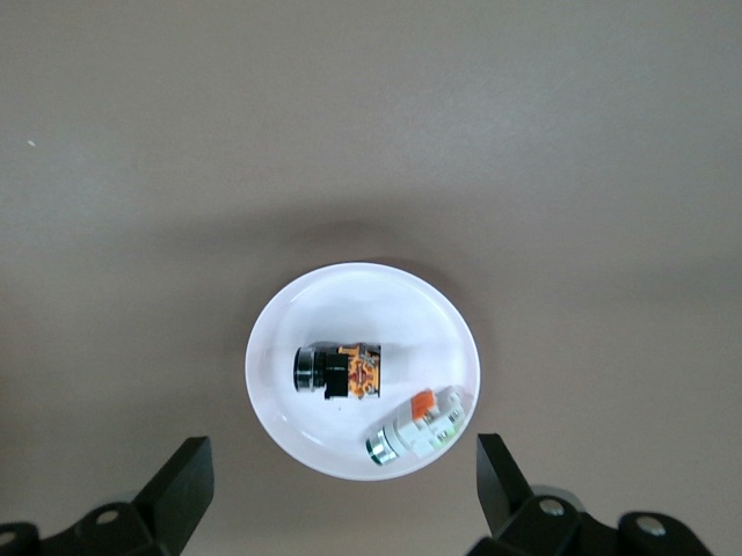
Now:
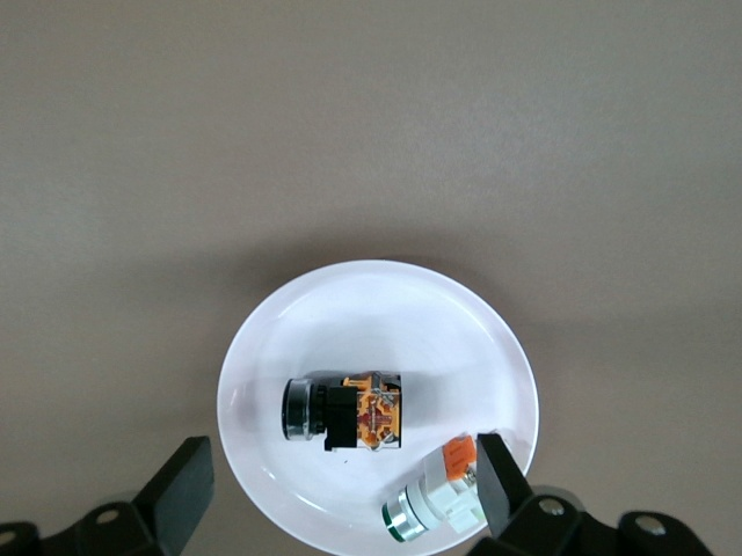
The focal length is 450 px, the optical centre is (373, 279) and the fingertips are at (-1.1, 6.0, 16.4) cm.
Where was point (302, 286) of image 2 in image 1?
[308, 280]
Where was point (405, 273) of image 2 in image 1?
[387, 272]
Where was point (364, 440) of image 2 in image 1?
[353, 392]
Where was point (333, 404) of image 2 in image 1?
[330, 367]
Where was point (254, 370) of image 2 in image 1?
[272, 340]
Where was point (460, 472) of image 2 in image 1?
[422, 414]
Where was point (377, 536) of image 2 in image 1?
[362, 462]
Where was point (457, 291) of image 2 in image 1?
[424, 287]
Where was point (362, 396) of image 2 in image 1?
[352, 360]
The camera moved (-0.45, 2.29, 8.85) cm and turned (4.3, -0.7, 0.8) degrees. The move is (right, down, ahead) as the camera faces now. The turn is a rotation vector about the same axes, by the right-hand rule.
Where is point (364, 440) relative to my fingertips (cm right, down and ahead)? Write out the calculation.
In image 1: (353, 392)
Lens distortion: small, but the shift is too small to rely on once the turn is undone
Estimated depth ≈ 24.5 cm
Right of the camera = (x - centre x) * depth / focal length = (364 - 373) * 24.5 / 450 = -0.5 cm
Down from the camera = (y - centre y) * depth / focal length = (440 - 279) * 24.5 / 450 = 8.8 cm
From the fingertips = (right, down, depth) - fingertips = (-0.5, 8.8, 24.5) - (-1.1, 6.0, 16.4) = (0.6, 2.8, 8.1) cm
Between the fingers? no
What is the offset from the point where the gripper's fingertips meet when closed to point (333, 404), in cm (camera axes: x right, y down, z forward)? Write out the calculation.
In image 1: (330, 367)
Lens distortion: small
With the camera's turn undone = (330, 367) rotated by (-4.3, 0.7, -0.8) degrees = (336, 403)
Parallax in x = 336 - 333 = 3 px, too small to triangulate
Estimated depth ≈ 24.5 cm
Right of the camera = (x - centre x) * depth / focal length = (333 - 373) * 24.5 / 450 = -2.2 cm
Down from the camera = (y - centre y) * depth / focal length = (404 - 279) * 24.5 / 450 = 6.8 cm
From the fingertips = (right, down, depth) - fingertips = (-2.2, 6.8, 24.5) - (-1.1, 6.0, 16.4) = (-1.1, 0.8, 8.1) cm
Between the fingers? no
